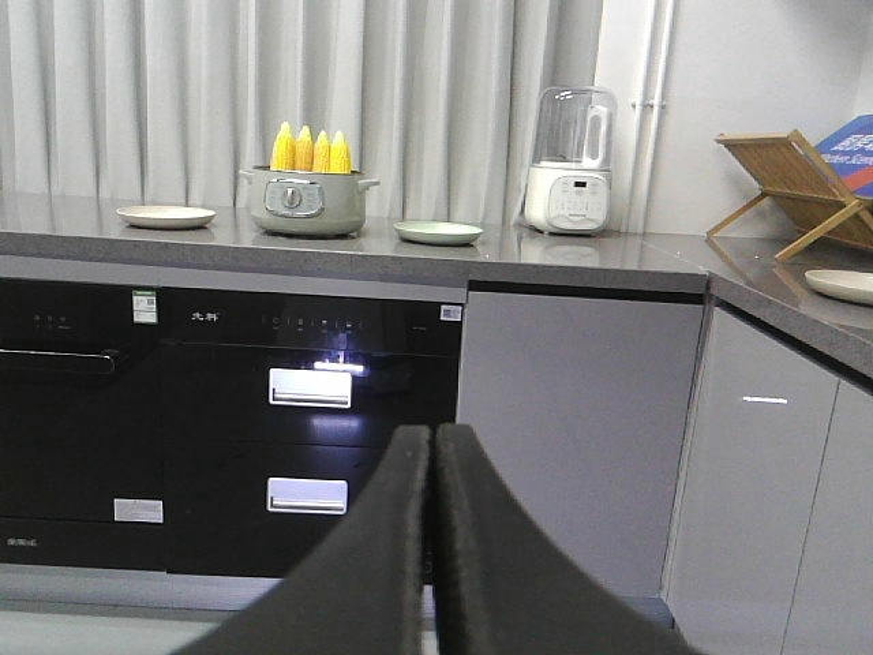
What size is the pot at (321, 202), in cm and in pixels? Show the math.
Actual size ~ 23.9 cm
Endpoints: (248, 199), (364, 205)
Size in the image = sqrt((364 - 248)**2 + (205 - 199)**2) = 116 px
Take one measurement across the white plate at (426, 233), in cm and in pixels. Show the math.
Actual size ~ 17.6 cm
Endpoints: (397, 233), (480, 233)
Size in the image = 480 - 397 = 83 px
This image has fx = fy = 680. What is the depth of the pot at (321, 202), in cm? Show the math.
Distance from the camera = focal length * actual size / size in the image = 680 * 23.9 / 116 = 140.1 cm
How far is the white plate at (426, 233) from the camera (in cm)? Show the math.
Distance from the camera = focal length * actual size / size in the image = 680 * 17.6 / 83 = 144.2 cm
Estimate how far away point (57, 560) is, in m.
1.457
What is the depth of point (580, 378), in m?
1.356
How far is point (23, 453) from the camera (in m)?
1.388
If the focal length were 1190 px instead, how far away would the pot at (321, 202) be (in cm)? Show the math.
Distance from the camera = focal length * actual size / size in the image = 1190 * 23.9 / 116 = 245.2 cm
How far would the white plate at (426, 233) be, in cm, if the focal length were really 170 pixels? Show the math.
Distance from the camera = focal length * actual size / size in the image = 170 * 17.6 / 83 = 36.0 cm
